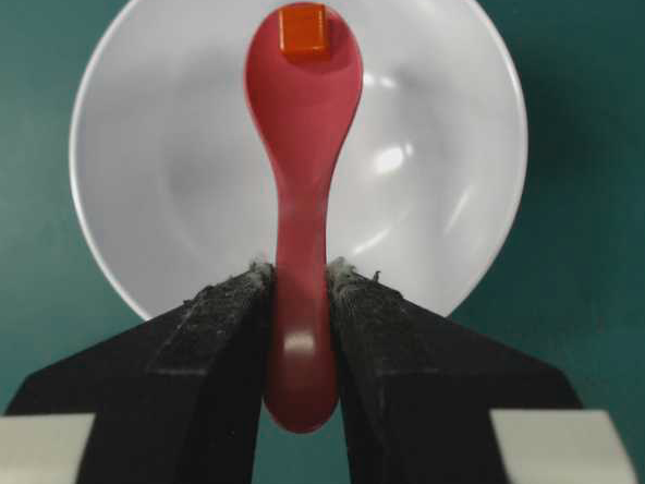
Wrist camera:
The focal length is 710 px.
Depth estimate for the bowl at column 445, row 149, please. Use inches. Roughly is fine. Write numbers in words.

eleven inches

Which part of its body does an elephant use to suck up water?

Its trunk

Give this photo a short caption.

Gripper holding a red spoon with an orange block over a white bowl

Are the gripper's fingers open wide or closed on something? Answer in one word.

Closed

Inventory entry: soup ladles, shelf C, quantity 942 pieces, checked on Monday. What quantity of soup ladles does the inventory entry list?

The entry lists 942 pieces.

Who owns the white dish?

The photo doesn't show who owns it, so I can't tell.

